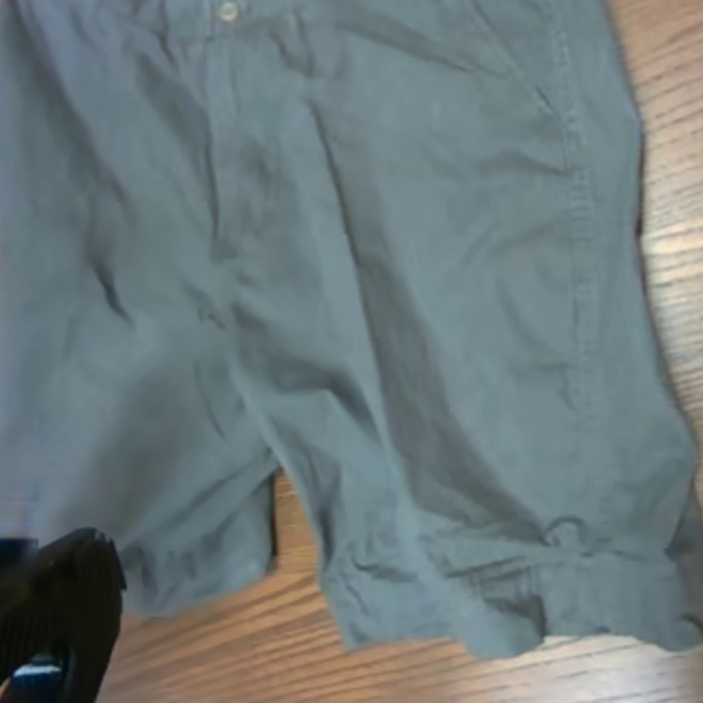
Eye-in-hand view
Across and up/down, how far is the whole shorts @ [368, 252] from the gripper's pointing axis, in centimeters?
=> Left 5.5 centimeters / down 8.9 centimeters.
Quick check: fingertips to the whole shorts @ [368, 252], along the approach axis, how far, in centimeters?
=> About 38.0 centimeters.
